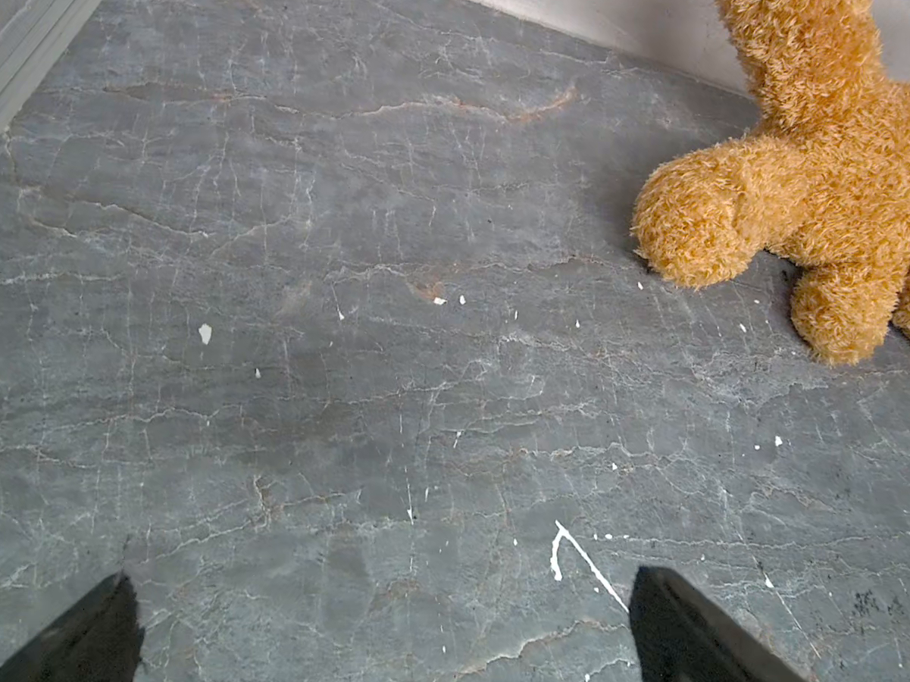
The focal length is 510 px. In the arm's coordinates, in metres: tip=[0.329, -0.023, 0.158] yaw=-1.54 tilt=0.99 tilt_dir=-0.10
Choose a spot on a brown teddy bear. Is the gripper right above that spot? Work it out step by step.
Brown teddy bear: pixel (849, 182)
Where the gripper would land: (327, 616)
Error right in the picture: about 0.293 m
Error up in the picture: about 0.211 m
Picture right, in the arm's axes = (cos(yaw), sin(yaw)) = (cos(-1.54), sin(-1.54)) = (0.031, -1.000)
Picture up, in the arm's axes = (-sin(yaw), cos(yaw)) = (1.000, 0.031)
Move = error right * picture right + error up * picture up = 0.293 * (0.031, -1.000) + 0.211 * (1.000, 0.031) = (0.220, -0.286) m
New position = tip + move = (0.329, -0.023) + (0.220, -0.286) = (0.549, -0.309) m
Distance to move = sqrt(0.220^2 + (-0.286)^2) = 0.361 m
Lined up (within 0.02 m)? 0.361 >= 0.02, so no
